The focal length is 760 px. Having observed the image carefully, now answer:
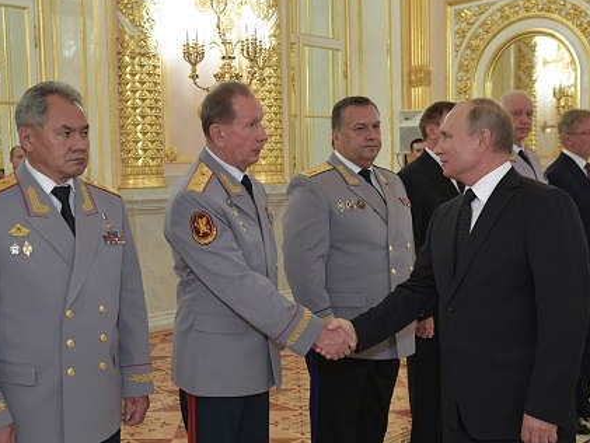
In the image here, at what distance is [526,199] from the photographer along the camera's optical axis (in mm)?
1977

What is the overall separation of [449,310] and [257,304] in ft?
1.80

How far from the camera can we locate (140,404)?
2.16m

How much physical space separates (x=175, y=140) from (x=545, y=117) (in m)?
4.24

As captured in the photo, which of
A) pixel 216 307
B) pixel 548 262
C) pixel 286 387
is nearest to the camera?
pixel 548 262

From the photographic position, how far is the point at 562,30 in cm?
808

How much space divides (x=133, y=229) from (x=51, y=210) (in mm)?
4451

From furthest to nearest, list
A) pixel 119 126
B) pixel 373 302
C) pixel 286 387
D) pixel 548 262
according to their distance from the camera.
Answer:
pixel 119 126 > pixel 286 387 > pixel 373 302 > pixel 548 262

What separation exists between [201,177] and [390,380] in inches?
41.1

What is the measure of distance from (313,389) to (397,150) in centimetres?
633

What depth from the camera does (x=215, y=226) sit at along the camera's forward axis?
2.23 m

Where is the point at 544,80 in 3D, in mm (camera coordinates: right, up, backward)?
(2815, 1591, -8433)

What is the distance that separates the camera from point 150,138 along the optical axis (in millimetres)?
6542

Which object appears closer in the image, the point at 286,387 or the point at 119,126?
the point at 286,387

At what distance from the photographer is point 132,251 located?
2.18 m

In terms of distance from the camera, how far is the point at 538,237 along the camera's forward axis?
1920 mm

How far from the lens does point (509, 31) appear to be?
8494mm

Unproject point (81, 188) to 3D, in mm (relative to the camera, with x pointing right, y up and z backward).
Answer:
(-570, 88, -2074)

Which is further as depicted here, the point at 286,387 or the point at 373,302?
the point at 286,387

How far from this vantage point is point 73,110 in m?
1.99

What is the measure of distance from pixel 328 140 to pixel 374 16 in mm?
1634

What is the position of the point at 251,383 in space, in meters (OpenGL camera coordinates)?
(-0.13, -0.48, -2.29)
